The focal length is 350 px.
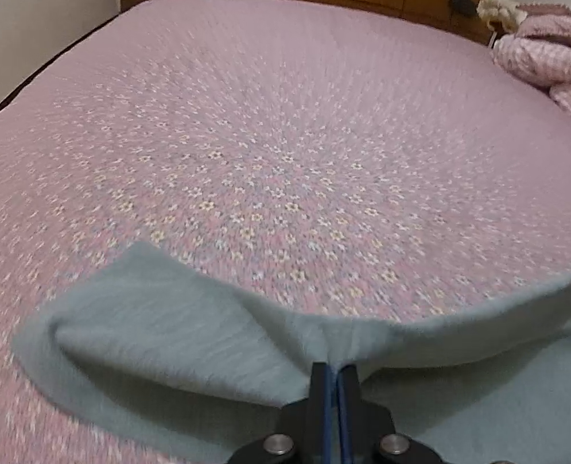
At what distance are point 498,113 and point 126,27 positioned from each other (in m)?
0.817

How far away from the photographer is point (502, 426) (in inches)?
6.41

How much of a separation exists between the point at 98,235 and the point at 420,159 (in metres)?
0.319

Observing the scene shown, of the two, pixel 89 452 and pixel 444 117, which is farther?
pixel 444 117

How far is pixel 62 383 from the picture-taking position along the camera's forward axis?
15.8 centimetres

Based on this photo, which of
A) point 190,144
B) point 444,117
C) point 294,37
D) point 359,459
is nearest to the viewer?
point 359,459

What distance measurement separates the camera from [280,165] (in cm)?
31.7

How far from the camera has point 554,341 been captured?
201 mm

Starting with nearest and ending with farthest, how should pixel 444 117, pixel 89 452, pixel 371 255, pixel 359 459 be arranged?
pixel 359 459, pixel 89 452, pixel 371 255, pixel 444 117

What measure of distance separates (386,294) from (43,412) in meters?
0.234

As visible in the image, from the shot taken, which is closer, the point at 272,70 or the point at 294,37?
the point at 272,70

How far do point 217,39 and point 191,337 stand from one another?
0.593 metres

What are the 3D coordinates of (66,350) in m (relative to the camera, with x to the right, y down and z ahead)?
(-0.127, 0.060, 0.165)

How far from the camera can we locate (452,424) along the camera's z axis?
165 mm

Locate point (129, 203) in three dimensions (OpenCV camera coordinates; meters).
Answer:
(-0.126, -0.026, 0.266)

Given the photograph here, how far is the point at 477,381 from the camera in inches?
7.19

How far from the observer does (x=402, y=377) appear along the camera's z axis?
7.20 inches

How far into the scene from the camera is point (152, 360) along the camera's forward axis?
0.162 m

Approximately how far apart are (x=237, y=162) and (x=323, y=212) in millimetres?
94

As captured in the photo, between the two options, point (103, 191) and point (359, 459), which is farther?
point (103, 191)

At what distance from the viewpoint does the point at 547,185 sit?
40.2 cm

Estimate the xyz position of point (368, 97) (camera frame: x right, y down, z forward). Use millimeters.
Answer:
(109, -191, 461)

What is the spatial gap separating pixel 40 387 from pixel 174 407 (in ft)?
0.286
